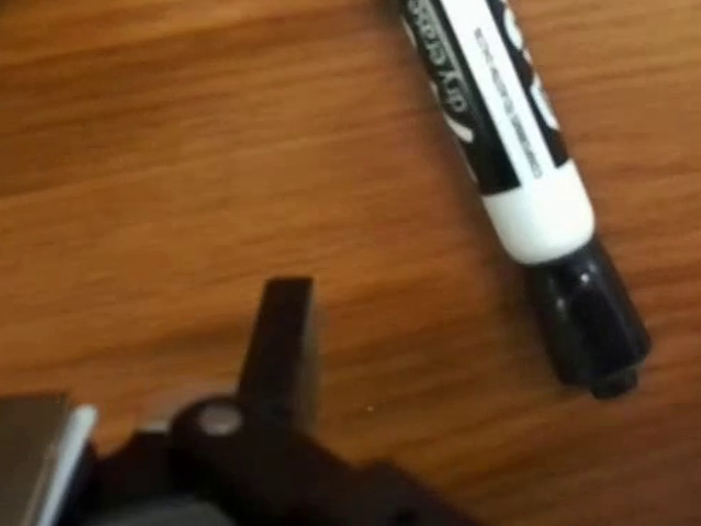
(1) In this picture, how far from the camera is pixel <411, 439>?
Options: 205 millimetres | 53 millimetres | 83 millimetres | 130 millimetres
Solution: 205 millimetres
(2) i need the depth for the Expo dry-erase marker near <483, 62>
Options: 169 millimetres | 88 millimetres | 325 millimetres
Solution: 169 millimetres
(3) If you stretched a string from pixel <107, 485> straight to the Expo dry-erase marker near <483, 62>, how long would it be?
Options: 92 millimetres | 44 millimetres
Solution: 92 millimetres
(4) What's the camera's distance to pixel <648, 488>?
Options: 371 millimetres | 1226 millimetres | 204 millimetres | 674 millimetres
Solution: 204 millimetres
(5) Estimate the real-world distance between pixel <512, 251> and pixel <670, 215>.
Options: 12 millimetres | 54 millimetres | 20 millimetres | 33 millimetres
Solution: 33 millimetres
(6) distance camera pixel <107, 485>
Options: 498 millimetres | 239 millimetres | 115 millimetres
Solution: 115 millimetres
